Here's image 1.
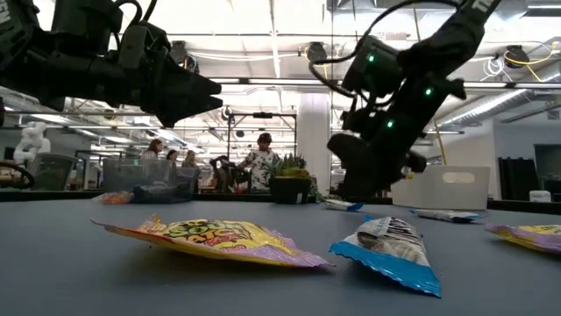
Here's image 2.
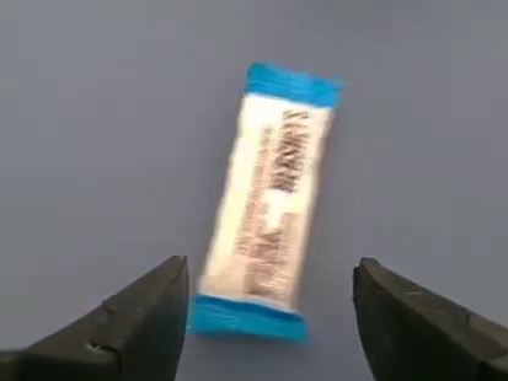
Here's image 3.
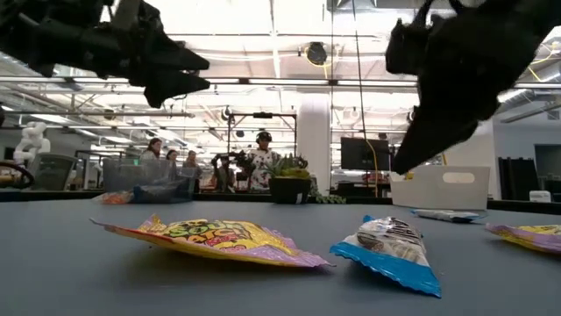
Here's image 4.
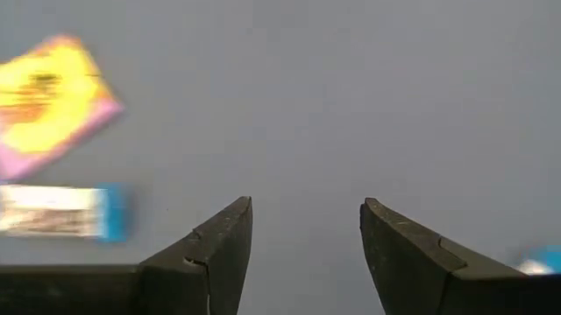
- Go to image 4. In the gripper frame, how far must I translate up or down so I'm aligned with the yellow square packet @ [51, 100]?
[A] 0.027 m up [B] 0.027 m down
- [A] 0.027 m up
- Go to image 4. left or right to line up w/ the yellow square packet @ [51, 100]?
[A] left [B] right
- [A] left
